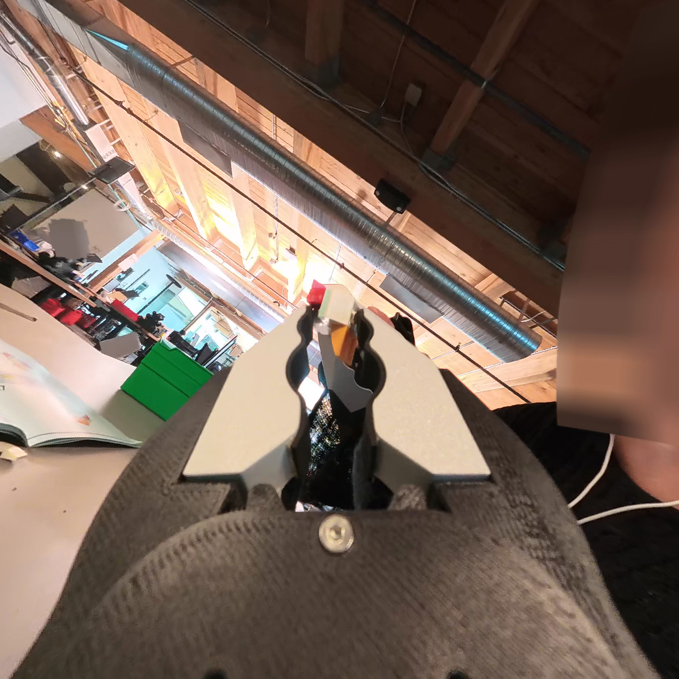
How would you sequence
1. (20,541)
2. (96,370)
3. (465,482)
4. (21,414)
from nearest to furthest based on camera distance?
(465,482) → (20,541) → (21,414) → (96,370)

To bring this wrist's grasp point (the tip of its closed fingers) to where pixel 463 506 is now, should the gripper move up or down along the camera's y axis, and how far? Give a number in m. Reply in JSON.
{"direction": "down", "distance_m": 0.049}

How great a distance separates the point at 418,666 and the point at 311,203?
302.8 cm

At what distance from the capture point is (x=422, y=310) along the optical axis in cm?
298.9

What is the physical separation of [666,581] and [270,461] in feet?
0.705

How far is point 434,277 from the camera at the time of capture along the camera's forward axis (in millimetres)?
2644

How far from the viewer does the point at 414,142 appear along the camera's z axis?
98.14 inches

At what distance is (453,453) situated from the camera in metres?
0.068

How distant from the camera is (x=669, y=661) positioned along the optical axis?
0.386ft

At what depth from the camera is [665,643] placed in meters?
0.122

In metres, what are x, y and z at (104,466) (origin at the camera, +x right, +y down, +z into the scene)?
(-0.186, 0.101, 0.226)

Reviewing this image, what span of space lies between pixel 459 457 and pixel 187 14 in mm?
3838

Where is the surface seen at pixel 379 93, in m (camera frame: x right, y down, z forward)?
(0.349, -2.120, 2.456)

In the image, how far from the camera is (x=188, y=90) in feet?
8.752

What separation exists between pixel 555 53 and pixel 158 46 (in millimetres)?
4197

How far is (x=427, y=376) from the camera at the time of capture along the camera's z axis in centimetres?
9.1

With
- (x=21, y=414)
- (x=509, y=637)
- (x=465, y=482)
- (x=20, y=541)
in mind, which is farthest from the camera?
(x=21, y=414)

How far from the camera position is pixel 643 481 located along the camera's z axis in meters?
0.210

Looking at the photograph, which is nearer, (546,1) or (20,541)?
(20,541)

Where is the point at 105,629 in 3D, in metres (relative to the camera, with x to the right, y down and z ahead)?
(-0.033, 0.041, 0.040)

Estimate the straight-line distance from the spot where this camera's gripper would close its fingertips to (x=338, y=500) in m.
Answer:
0.182

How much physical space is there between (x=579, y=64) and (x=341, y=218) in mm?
1790

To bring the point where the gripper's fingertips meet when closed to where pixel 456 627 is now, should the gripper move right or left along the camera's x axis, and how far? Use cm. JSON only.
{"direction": "right", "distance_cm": 1.6}

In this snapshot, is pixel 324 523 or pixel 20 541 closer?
pixel 324 523

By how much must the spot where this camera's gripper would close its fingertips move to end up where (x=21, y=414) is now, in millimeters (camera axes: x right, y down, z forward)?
(-227, 69, 50)

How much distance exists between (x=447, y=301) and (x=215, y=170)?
13.599ft

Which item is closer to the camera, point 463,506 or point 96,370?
point 463,506
